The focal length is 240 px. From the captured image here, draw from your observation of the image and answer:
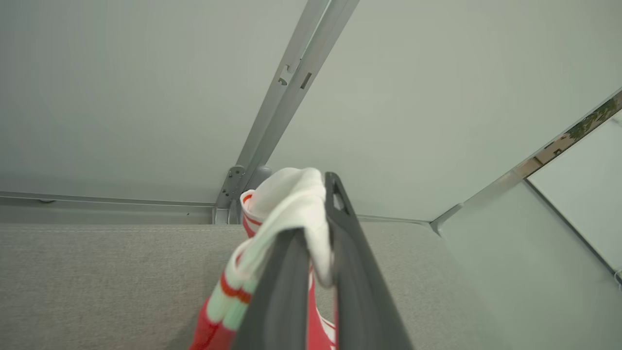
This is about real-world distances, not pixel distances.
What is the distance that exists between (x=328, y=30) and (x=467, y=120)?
0.488 m

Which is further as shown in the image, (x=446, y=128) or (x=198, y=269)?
(x=446, y=128)

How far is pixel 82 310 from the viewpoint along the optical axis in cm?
18.3

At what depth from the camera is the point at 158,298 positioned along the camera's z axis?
216 mm

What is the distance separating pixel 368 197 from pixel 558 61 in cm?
62.2

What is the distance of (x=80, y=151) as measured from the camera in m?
0.419

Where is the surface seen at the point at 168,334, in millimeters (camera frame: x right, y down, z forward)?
(-124, 147, 200)

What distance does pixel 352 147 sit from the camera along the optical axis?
0.615 metres

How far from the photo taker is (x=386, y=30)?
0.414 meters

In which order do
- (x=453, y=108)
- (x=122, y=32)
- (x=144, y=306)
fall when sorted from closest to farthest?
(x=144, y=306), (x=122, y=32), (x=453, y=108)

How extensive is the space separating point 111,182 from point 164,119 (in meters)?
0.210

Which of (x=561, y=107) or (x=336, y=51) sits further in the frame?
(x=561, y=107)

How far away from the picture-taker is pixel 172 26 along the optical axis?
32.3 centimetres

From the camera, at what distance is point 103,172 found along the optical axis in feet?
1.525

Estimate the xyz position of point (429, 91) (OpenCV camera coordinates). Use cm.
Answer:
(27.3, -17.4, 53.9)

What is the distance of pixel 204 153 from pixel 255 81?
197 mm

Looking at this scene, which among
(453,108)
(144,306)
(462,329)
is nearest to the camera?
(144,306)

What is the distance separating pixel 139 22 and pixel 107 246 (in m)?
0.288

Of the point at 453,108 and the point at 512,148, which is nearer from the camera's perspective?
the point at 453,108

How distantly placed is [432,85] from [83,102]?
66.2 centimetres

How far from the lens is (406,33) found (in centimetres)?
42.8

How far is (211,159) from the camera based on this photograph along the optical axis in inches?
20.31

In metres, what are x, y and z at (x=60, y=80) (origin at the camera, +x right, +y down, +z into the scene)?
(-0.370, -0.127, 0.330)
